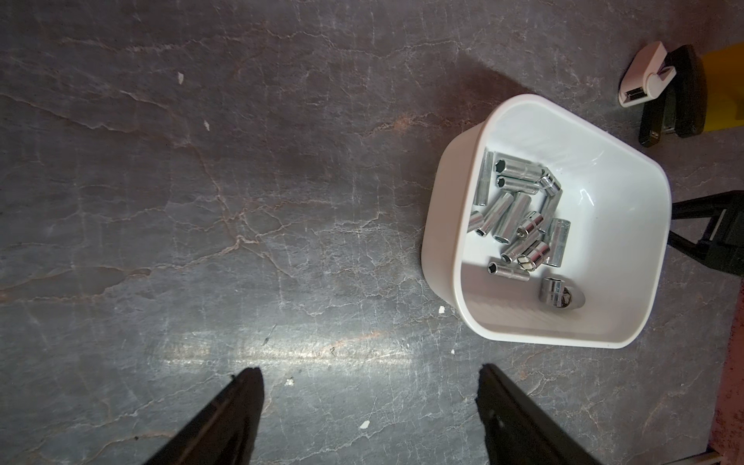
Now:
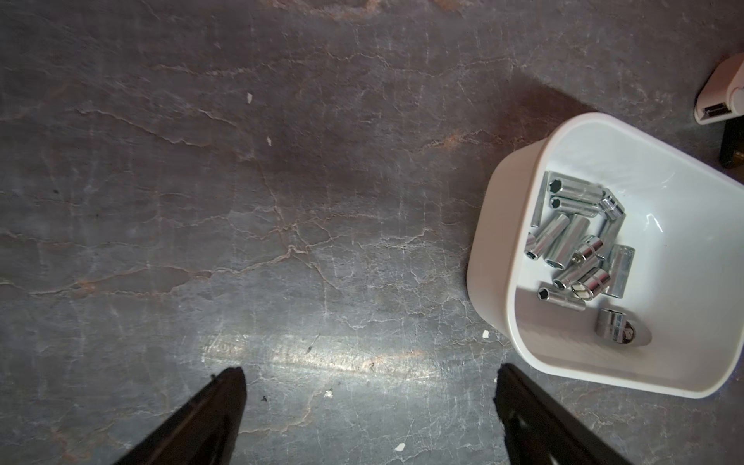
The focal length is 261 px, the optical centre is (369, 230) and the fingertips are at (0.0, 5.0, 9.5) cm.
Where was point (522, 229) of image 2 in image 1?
[465, 209]
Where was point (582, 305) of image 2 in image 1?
[526, 275]
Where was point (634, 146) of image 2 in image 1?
[566, 126]
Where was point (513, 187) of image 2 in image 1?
[457, 168]
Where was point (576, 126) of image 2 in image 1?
[511, 107]
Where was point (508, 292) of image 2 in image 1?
[454, 270]
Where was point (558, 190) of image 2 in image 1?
[503, 170]
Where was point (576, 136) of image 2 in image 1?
[514, 118]
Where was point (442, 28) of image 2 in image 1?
[387, 8]
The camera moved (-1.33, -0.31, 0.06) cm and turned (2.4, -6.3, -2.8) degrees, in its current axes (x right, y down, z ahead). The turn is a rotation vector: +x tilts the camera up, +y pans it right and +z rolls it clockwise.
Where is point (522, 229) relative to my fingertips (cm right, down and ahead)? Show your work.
Match in image 1: (465, 209)
Lens distortion: small
Without the rotation = (465, 209) rotated by (-2.4, 6.3, 2.8) degrees = (500, 225)
Disparity in x = 500 - 522 = -22 px
Pixels from centre = 500 - 369 = 131 px
Depth = (focal length * move right - pixels from centre * move ahead) / disparity = (261 * (-1.33) - 131 * 0.06) / (-22) = (-347.13 - 7.86) / (-22) = -354.99 / (-22) = 16.1 cm
Right of the camera = (x - centre x) * depth / focal length = (522 - 369) * 16.1 / 261 = 9.4 cm
Down from the camera = (y - centre y) * depth / focal length = (229 - 230) * 16.1 / 261 = -0.1 cm
Offset = (right, down, depth) - fingertips = (9.4, -0.1, 16.1) - (0.0, 5.0, 9.5) = (9.4, -5.1, 6.6) cm
Between the fingers? no
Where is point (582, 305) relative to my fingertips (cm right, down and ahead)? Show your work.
Match in image 1: (526, 275)
Lens distortion: small
Without the rotation = (526, 275) rotated by (-2.4, 6.3, 2.8) degrees = (567, 299)
Disparity in x = 567 - 582 = -15 px
Pixels from centre = 567 - 369 = 198 px
Depth = (focal length * move right - pixels from centre * move ahead) / disparity = (261 * (-1.33) - 198 * 0.06) / (-15) = (-347.13 - 11.88) / (-15) = -359.01 / (-15) = 23.9 cm
Right of the camera ~ 19.6 cm
Down from the camera ~ 6.4 cm
Offset = (right, down, depth) - fingertips = (19.6, 6.4, 23.9) - (0.0, 5.0, 9.5) = (19.6, 1.4, 14.4) cm
Between the fingers? no
